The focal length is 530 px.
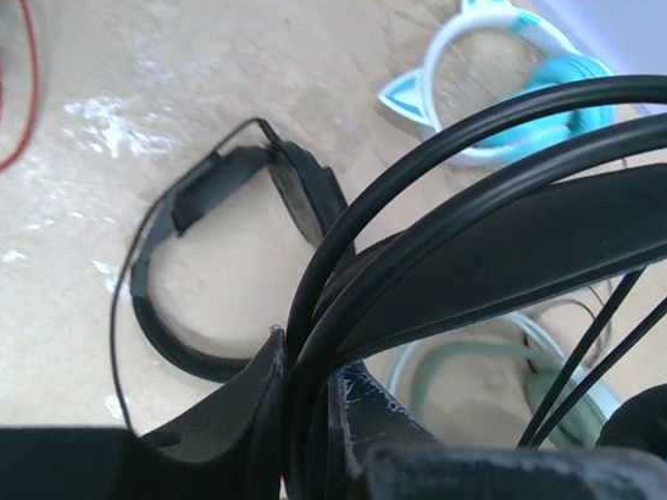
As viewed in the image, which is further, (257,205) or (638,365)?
(638,365)

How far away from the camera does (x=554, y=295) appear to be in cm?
10.2

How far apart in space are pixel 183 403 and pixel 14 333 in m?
0.134

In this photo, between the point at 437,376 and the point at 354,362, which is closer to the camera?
the point at 354,362

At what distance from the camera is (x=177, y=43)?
41.5 cm

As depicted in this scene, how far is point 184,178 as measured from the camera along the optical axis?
40.1cm

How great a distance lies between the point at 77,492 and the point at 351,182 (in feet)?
1.444

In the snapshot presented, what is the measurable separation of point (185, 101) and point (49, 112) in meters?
0.098

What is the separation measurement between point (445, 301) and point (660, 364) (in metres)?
0.625

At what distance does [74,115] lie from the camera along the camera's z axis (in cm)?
39.2

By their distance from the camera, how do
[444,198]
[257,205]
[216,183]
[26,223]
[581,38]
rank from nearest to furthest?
[216,183], [26,223], [257,205], [444,198], [581,38]

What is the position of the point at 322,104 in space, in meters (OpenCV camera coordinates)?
(-0.009, -0.127, 0.456)

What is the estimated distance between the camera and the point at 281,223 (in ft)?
1.463

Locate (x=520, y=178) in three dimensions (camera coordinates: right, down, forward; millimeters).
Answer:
(35, -13, 97)

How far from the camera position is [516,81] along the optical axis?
1.715 feet

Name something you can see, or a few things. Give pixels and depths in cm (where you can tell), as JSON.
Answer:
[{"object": "mint-green headset", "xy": [478, 349], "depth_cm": 51.4}, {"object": "teal cat-eared headset", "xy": [570, 73]}, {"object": "small all-black headset", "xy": [198, 260], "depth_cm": 42.4}]

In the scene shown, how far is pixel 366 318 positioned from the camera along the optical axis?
10.7 cm

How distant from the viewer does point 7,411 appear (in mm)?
381
